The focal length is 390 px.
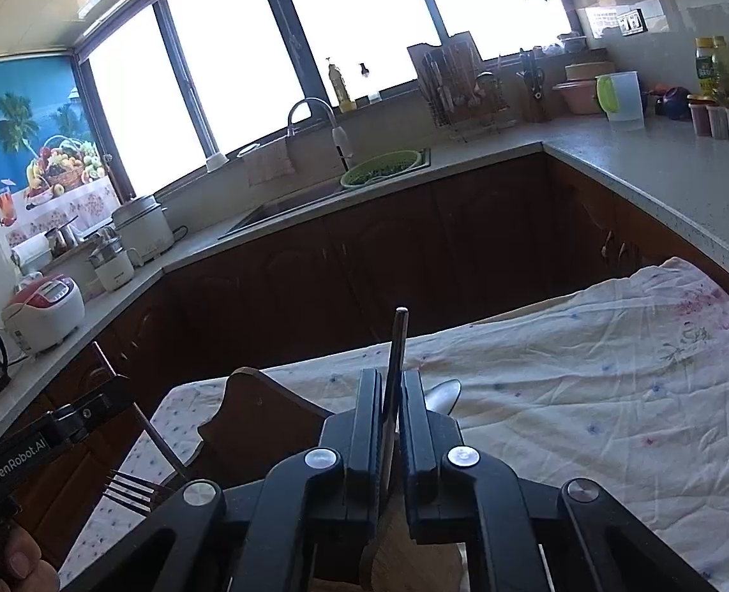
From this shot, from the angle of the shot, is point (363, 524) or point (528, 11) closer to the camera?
point (363, 524)

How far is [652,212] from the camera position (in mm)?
463

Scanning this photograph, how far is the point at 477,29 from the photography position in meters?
1.471

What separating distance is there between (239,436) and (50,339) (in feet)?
4.117

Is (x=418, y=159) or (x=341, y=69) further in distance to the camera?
(x=341, y=69)

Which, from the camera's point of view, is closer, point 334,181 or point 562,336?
point 562,336

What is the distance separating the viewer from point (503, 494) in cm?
6.3

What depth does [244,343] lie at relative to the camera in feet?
5.076

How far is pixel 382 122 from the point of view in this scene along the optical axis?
1.570 m

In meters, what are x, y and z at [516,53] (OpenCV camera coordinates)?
(0.667, -1.081, 1.416)

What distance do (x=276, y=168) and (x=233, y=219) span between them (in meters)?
0.309

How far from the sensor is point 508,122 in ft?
4.471

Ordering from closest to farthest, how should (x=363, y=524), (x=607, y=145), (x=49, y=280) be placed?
(x=363, y=524) < (x=607, y=145) < (x=49, y=280)

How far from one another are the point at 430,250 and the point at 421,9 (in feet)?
3.973

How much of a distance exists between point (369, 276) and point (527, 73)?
0.988 m

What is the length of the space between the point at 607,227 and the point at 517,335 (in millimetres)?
491

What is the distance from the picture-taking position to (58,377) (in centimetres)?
88.8

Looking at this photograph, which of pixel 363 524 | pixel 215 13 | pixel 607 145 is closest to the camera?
pixel 363 524

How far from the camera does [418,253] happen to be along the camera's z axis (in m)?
1.256

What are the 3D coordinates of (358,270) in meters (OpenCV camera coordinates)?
(-0.020, -0.086, 1.317)

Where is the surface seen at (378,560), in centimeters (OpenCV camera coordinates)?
(0.4, 10.1, 12.5)

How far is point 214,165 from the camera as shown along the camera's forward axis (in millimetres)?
1850

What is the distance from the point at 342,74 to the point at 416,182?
2.641ft
